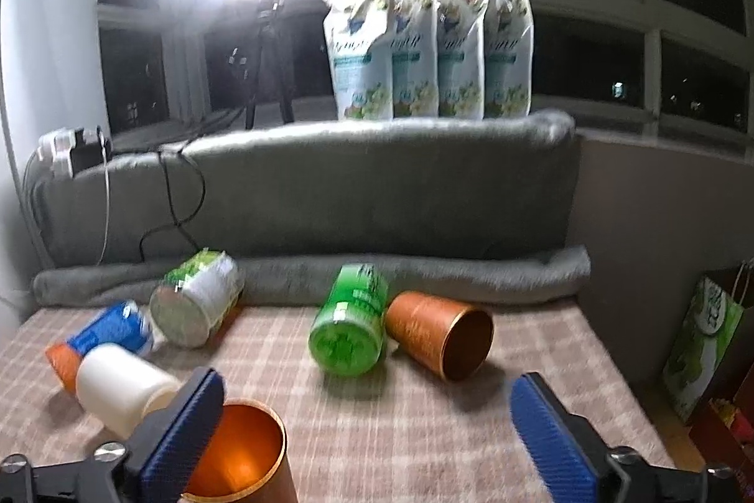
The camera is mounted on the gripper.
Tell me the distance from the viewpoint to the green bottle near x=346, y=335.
32.5 centimeters
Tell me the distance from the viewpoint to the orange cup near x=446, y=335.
29.3 centimeters
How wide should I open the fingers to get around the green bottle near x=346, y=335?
5.9 centimeters
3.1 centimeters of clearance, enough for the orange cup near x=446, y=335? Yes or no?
No
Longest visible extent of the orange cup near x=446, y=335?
10.2 centimeters
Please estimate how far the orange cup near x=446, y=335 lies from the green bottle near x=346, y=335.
8.6 centimeters
